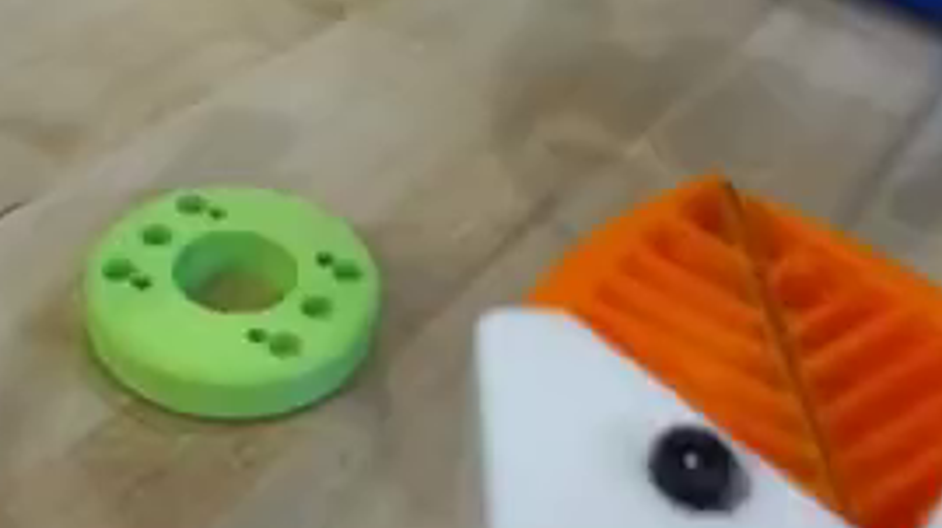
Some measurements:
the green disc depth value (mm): 403
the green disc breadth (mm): 86
